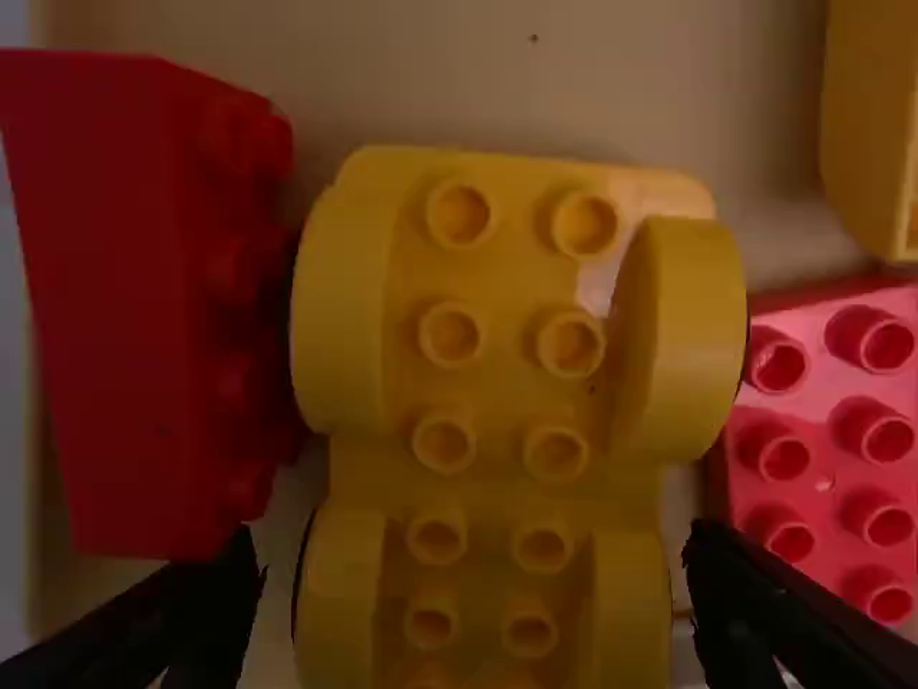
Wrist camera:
Going by the picture from the wrist, should the gripper shift up or shift down to point at the long plastic block at column 145, row 302?

up

How far forward until the jaws are level with the flat studded plastic block at column 825, row 432?

about 0.7cm

to point at the flat studded plastic block at column 825, row 432 how must the gripper move in left right and up down

right: 5.8cm, up: 2.0cm

Align with the long plastic block at column 145, row 302: left or right?

left

